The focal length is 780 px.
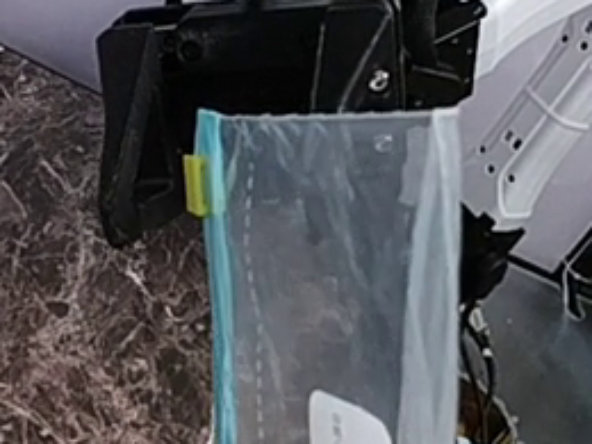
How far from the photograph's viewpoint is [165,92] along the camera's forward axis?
0.843 ft

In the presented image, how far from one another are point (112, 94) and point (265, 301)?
13.7 cm

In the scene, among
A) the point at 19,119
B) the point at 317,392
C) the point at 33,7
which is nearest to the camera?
the point at 317,392

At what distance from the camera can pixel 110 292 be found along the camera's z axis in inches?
22.08

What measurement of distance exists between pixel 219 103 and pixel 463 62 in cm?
16.5

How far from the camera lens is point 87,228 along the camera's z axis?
603mm

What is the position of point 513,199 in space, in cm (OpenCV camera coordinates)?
(16.4, -1.7, 57.5)

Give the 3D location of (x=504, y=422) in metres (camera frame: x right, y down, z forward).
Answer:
(0.181, 0.180, 0.661)

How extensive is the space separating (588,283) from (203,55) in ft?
2.61

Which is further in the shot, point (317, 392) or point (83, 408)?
point (83, 408)

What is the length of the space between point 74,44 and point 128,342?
39.7cm

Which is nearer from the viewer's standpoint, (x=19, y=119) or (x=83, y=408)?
(x=83, y=408)

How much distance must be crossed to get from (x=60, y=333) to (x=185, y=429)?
4.11 inches

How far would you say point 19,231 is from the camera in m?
0.56

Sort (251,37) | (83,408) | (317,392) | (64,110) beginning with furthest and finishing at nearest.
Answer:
(64,110)
(83,408)
(251,37)
(317,392)

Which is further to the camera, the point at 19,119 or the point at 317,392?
the point at 19,119

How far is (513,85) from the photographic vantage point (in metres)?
0.71

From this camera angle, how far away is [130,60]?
0.23 metres

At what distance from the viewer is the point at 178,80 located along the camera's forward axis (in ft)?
0.85

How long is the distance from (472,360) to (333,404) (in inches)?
24.54

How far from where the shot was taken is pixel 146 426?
48.6 centimetres

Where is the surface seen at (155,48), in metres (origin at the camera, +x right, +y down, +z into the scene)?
(-0.046, -0.055, 0.247)

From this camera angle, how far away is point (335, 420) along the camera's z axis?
111 millimetres
